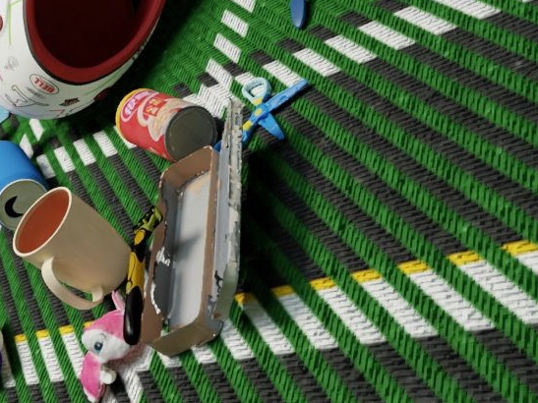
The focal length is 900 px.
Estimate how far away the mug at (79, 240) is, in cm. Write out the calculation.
Edges: (31, 205), (116, 289)
Physical span parallel to the image plane ≈ 12.1 cm
Span in the image = √((116 - 31)² + (289 - 205)²) = 120 px
Depth = focal length · physical span / span in the image = 900 · 12.1 / 120 = 90.8 cm
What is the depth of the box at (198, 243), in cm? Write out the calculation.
Edges: (229, 103), (201, 345)
Physical span parallel to the image plane ≈ 22.5 cm
Span in the image = √((229 - 201)² + (345 - 103)²) = 244 px
Depth = focal length · physical span / span in the image = 900 · 22.5 / 244 = 83.0 cm
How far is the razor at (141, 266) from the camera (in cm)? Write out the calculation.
Edges: (153, 206), (129, 343)
Physical span parallel to the image plane ≈ 13.0 cm
Span in the image = √((153 - 129)² + (343 - 206)²) = 139 px
Depth = focal length · physical span / span in the image = 900 · 13.0 / 139 = 84.2 cm
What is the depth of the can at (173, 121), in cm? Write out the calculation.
Edges: (118, 105), (213, 144)
Physical span parallel to the image plane ≈ 11.3 cm
Span in the image = √((213 - 118)² + (144 - 105)²) = 103 px
Depth = focal length · physical span / span in the image = 900 · 11.3 / 103 = 98.7 cm
